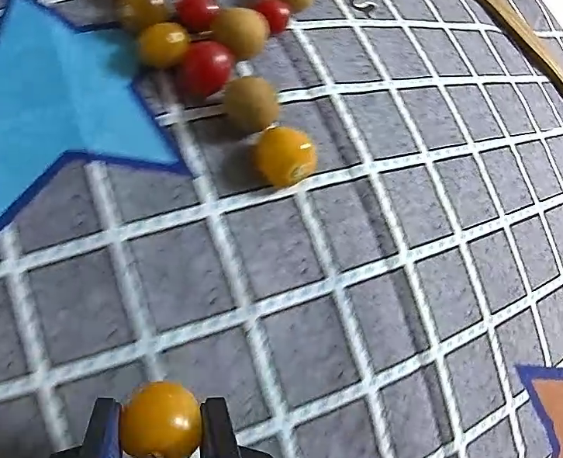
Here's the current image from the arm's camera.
Now determine: the surface at (192, 256) or the surface at (495, 345), which is farther from the camera? Reply in plain English.
=> Of the surface at (192, 256) and the surface at (495, 345), the one farther from the camera is the surface at (495, 345).
Which is nearer to us in this shot, the surface at (42, 377) or the surface at (267, 23)? Reply in plain English.
=> Between the surface at (267, 23) and the surface at (42, 377), the nearer to the camera turns out to be the surface at (42, 377).
Give the depth of the surface at (274, 18) relative to the camera. Reply in plain English.
=> The camera's distance to the surface at (274, 18) comes out to 8.6 inches.
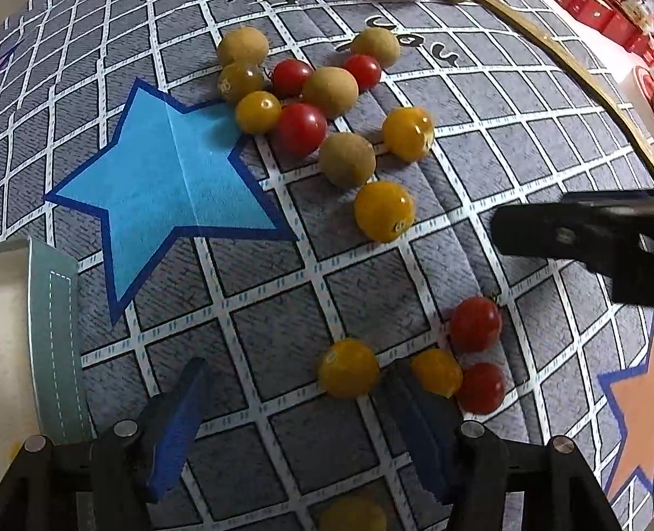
Now determine: the surface at (531, 133) or the surface at (173, 370), which is farther from the camera? Reply in plain English.
=> Of the surface at (531, 133) and the surface at (173, 370), the one farther from the camera is the surface at (531, 133).
Give the depth of the surface at (447, 246) relative to the camera. Reply in plain English.
=> The camera's distance to the surface at (447, 246) comes out to 5.5 inches.
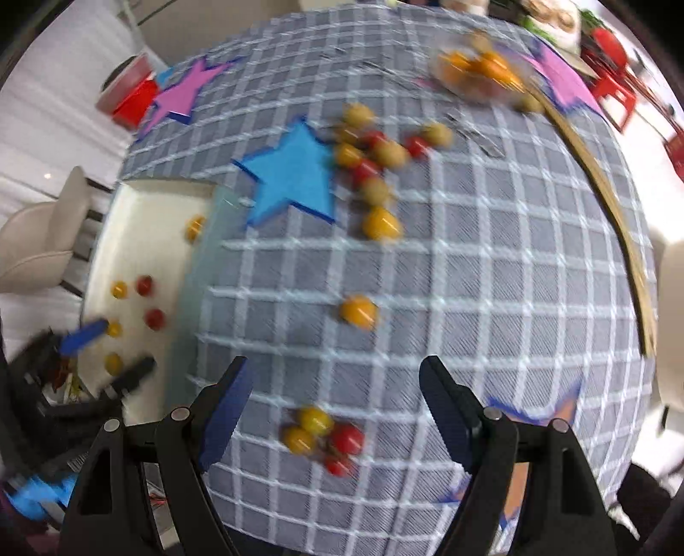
Give the depth of the surface at (284, 341) relative to the camera. Reply in plain English.
=> The camera's distance to the surface at (284, 341) comes out to 8.1 inches.
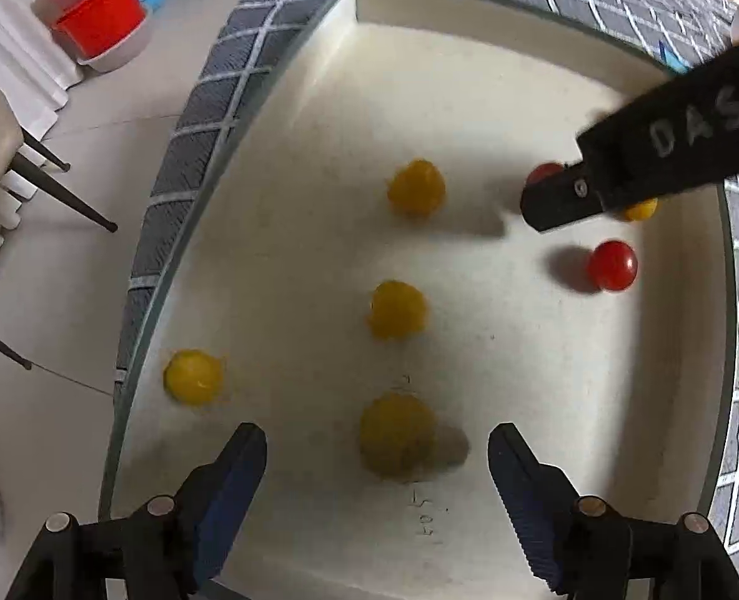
Give the depth of the surface at (385, 597) relative to the camera. Reply in plain English.
=> The camera's distance to the surface at (385, 597) comes out to 4.4 inches.
